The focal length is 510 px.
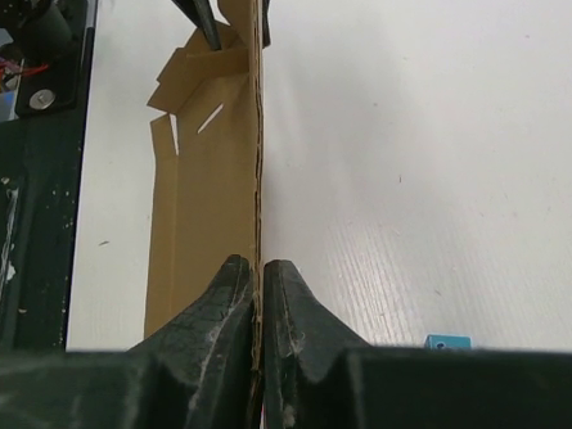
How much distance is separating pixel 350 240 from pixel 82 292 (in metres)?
0.235

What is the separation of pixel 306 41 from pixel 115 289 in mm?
332

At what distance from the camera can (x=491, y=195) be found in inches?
17.00

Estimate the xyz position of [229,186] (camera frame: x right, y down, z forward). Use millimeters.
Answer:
(-38, -19, 338)

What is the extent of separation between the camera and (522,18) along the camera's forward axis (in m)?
0.533

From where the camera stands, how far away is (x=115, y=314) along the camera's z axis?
16.44 inches

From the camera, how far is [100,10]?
0.633 metres

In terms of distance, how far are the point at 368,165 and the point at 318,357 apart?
0.397m

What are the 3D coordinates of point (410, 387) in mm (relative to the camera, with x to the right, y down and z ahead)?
(8, 11, 33)

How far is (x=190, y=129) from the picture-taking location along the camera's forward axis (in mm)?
408

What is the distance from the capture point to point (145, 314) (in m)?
0.412

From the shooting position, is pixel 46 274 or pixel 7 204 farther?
pixel 7 204

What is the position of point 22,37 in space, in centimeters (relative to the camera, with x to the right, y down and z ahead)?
(-29.2, -19.6, 54.2)

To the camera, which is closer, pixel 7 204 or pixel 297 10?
pixel 7 204

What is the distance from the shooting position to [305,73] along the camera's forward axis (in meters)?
0.530

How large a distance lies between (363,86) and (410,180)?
0.399ft

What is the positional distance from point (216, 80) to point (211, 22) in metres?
0.065

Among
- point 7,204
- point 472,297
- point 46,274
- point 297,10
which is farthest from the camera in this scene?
point 297,10

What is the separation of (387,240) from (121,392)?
1.316 ft

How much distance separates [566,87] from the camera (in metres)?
0.479

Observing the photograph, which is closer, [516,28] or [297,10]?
[516,28]

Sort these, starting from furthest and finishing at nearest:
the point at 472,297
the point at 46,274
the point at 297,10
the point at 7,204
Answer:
the point at 297,10, the point at 7,204, the point at 46,274, the point at 472,297

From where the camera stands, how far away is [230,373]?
0.223ft
